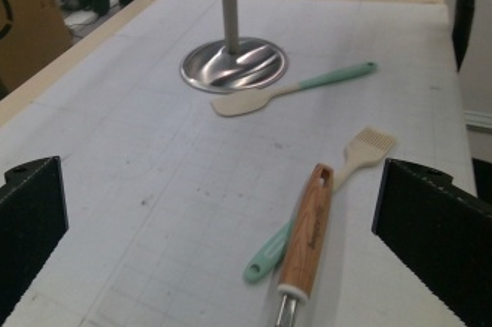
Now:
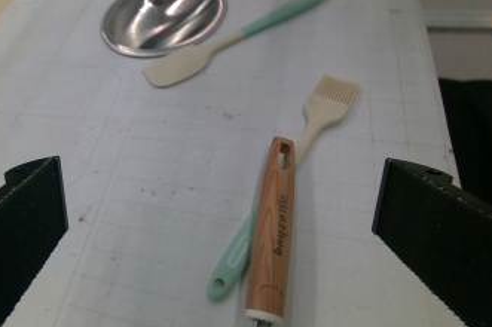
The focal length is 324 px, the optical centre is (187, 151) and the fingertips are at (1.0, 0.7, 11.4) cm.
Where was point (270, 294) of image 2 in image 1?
[301, 275]
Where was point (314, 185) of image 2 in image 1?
[347, 209]
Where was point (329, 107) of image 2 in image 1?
[367, 151]
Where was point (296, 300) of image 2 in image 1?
[321, 295]
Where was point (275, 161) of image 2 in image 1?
[316, 180]
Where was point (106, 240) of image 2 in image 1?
[162, 221]
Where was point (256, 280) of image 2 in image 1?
[290, 263]
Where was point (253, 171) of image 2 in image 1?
[295, 190]
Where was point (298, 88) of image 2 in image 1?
[341, 133]
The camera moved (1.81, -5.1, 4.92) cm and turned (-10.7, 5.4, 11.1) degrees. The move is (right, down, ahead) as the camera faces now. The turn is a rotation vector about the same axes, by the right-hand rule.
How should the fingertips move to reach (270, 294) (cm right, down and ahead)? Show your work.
Match in image 1: (301, 275)
Lens distortion: small
Corrected for the turn = (301, 275) rotated by (10.7, -5.4, -11.1) degrees = (278, 188)
Parallax in y = 188 - 294 = -106 px
Pixels from centre = 188 - 151 = 37 px
Depth = (focal length * move down - pixels from centre * move ahead) / parallax = (324 * (-5.1) - 37 * 4.92) / (-106) = (-1652.4 - 182.04) / (-106) = -1834.44 / (-106) = 17.3 cm
Right of the camera = (x - centre x) * depth / focal length = (270 - 187) * 17.3 / 324 = 4.4 cm
Down from the camera = (y - centre y) * depth / focal length = (294 - 151) * 17.3 / 324 = 7.6 cm
Offset = (right, down, depth) - fingertips = (4.4, 7.6, 17.3) - (1.0, 0.7, 11.4) = (3.4, 6.9, 5.9) cm
Between the fingers? no
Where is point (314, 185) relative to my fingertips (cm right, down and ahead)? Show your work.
Match in image 1: (347, 209)
Lens distortion: small
Corrected for the turn = (347, 209) rotated by (10.7, -5.4, -11.1) degrees = (312, 120)
Parallax in y = 120 - 185 = -65 px
Pixels from centre = 120 - 151 = -31 px
Depth = (focal length * move down - pixels from centre * move ahead) / parallax = (324 * (-5.1) - (-31) * 4.92) / (-65) = (-1652.4 - (-152.52)) / (-65) = -1499.88 / (-65) = 23.1 cm
Right of the camera = (x - centre x) * depth / focal length = (314 - 187) * 23.1 / 324 = 9.1 cm
Down from the camera = (y - centre y) * depth / focal length = (185 - 151) * 23.1 / 324 = 2.4 cm
Offset = (right, down, depth) - fingertips = (9.1, 2.4, 23.1) - (1.0, 0.7, 11.4) = (8.1, 1.7, 11.7) cm
Between the fingers? no
